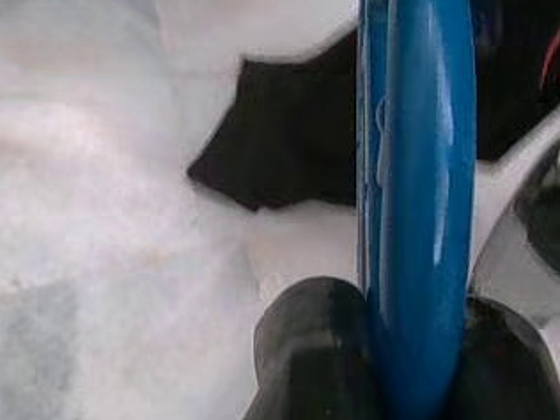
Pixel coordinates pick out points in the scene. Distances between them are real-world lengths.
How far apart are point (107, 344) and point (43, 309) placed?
6.8 centimetres

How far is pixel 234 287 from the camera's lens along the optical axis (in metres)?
0.737

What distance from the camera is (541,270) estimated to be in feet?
1.566

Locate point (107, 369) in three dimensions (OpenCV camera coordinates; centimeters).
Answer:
(-16.4, 15.2, 68.9)

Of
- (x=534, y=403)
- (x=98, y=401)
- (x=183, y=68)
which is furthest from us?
(x=183, y=68)

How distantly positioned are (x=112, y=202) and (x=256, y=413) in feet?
2.240

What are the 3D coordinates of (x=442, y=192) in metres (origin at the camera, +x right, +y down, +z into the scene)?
(0.015, -0.002, 0.068)

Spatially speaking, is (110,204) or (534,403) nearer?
(534,403)

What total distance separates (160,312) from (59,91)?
24.8 centimetres

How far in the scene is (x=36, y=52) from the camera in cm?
75.9

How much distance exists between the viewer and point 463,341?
74 millimetres

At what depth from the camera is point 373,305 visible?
0.262 ft

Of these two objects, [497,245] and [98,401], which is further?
[98,401]

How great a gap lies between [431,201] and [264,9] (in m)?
0.799

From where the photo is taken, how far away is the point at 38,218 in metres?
0.714

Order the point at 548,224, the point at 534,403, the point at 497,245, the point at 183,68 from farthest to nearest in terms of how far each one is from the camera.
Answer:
the point at 183,68 > the point at 497,245 > the point at 548,224 > the point at 534,403

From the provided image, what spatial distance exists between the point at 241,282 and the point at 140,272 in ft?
0.331

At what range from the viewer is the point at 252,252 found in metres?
0.751

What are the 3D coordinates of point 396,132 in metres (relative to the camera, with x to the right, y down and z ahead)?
(0.011, -0.008, 0.070)

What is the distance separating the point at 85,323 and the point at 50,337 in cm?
3.4

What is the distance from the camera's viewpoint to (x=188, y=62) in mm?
793

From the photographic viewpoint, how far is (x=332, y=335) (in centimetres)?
7.7

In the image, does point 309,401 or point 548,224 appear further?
point 548,224
